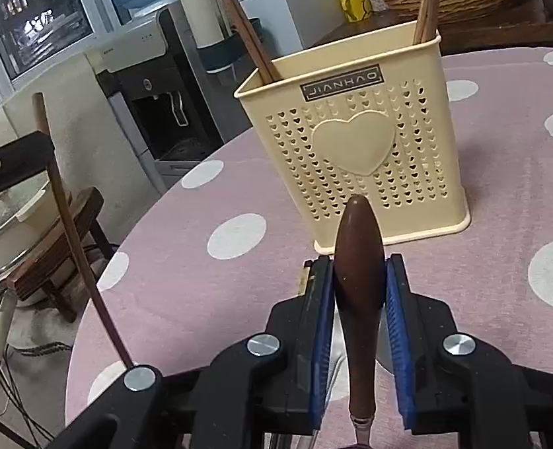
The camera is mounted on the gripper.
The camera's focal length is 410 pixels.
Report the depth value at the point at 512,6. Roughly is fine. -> Roughly 68 centimeters.
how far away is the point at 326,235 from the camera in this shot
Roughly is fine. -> Roughly 34 centimeters.
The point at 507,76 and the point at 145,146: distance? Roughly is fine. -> Roughly 105 centimeters.
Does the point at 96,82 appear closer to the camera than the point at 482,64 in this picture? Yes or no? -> No.
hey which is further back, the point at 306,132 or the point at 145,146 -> The point at 145,146.
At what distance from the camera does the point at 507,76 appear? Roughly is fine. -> Roughly 46 centimeters.
